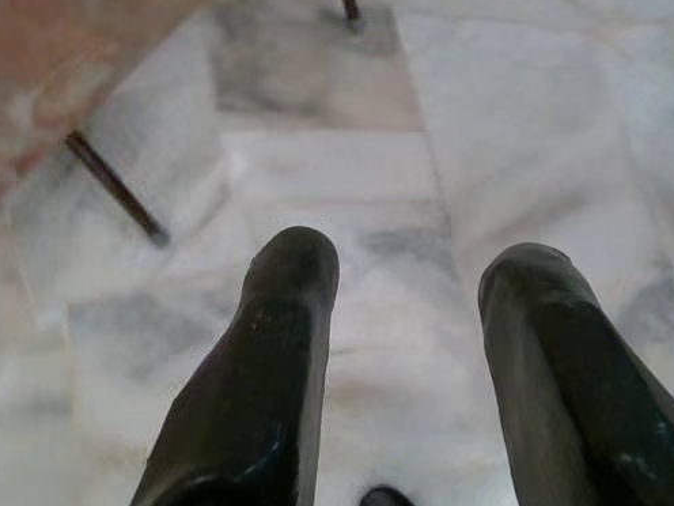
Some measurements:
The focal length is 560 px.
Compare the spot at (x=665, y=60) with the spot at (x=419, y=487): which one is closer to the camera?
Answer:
the spot at (x=419, y=487)
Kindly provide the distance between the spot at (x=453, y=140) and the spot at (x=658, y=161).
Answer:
336 mm
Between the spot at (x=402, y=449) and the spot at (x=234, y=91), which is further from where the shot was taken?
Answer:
the spot at (x=234, y=91)
